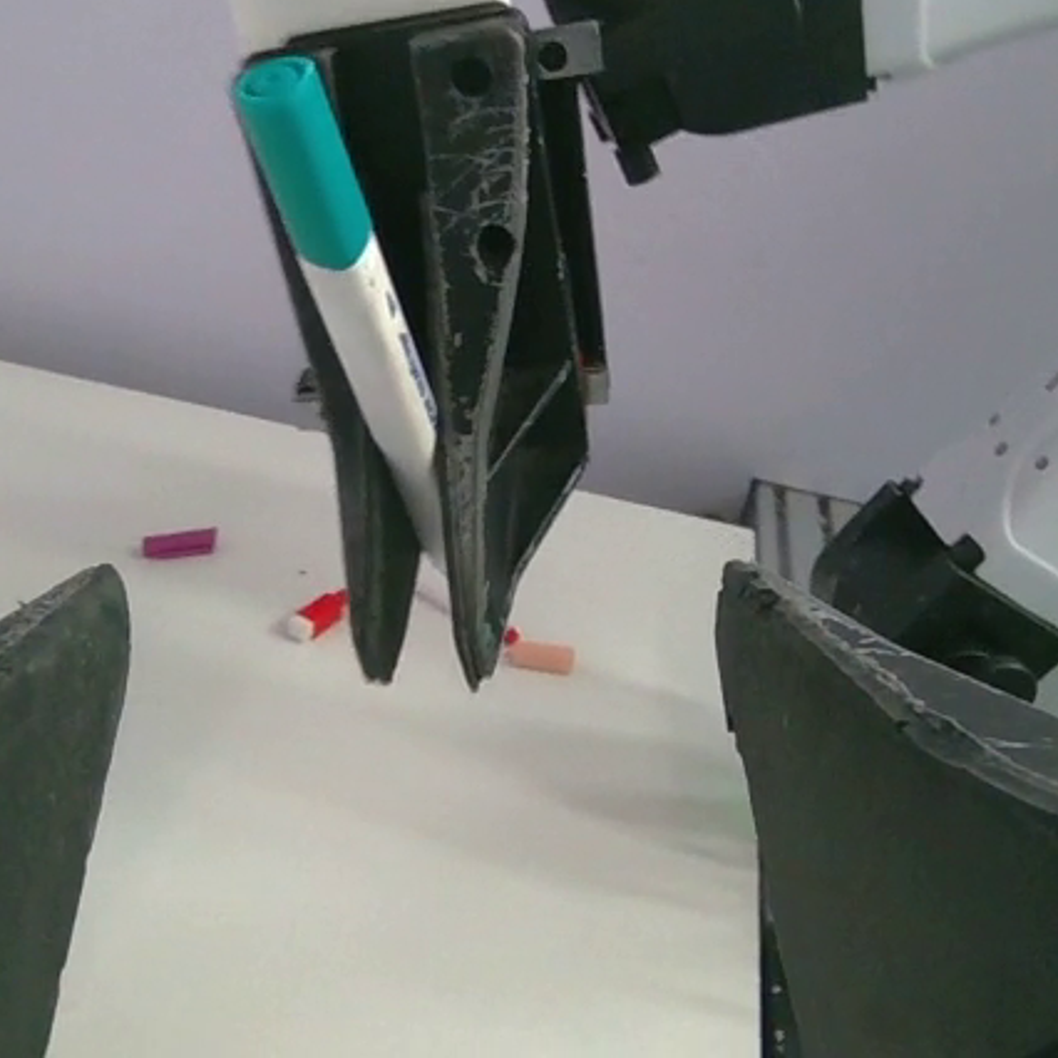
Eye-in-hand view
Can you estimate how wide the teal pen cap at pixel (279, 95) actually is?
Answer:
0.012 m
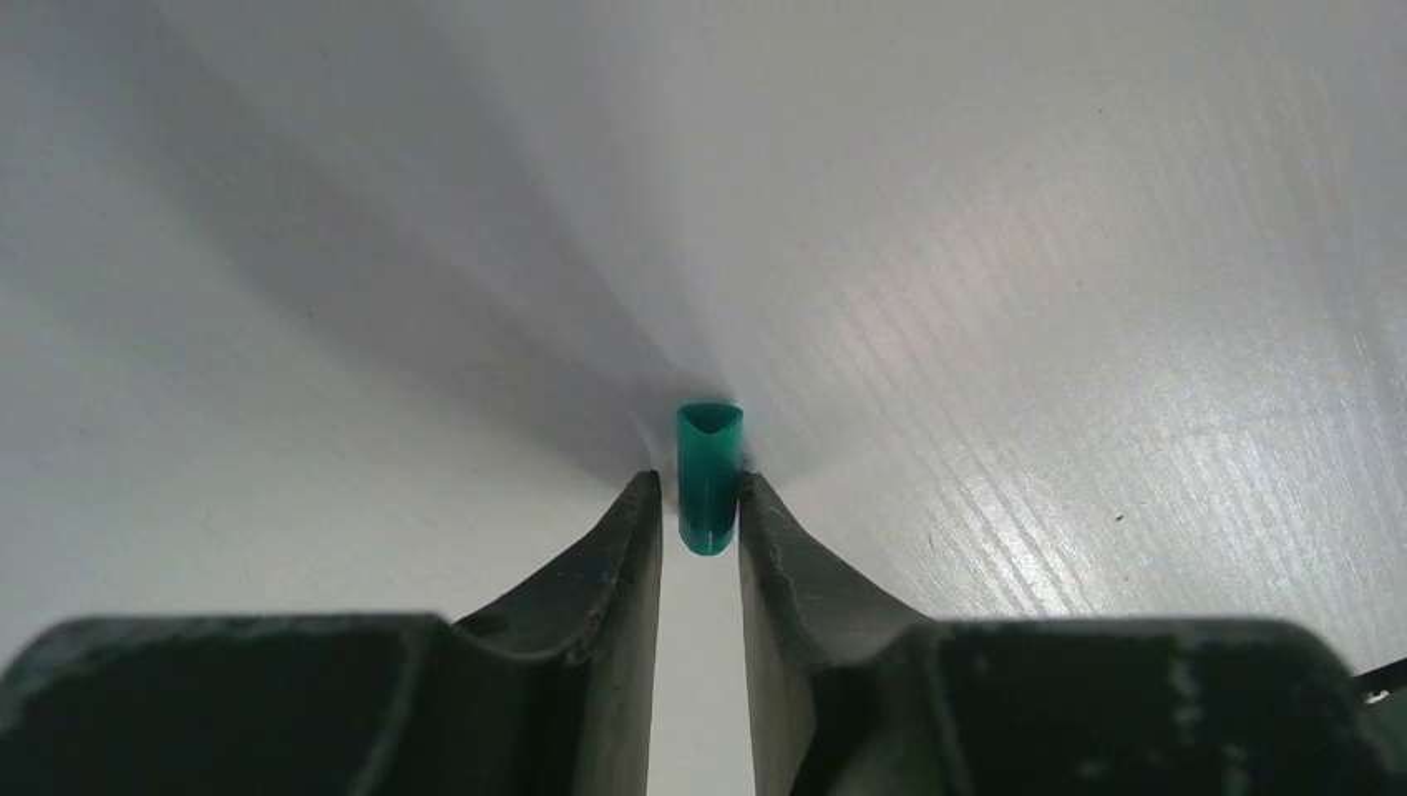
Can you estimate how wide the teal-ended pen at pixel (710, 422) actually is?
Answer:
0.012 m
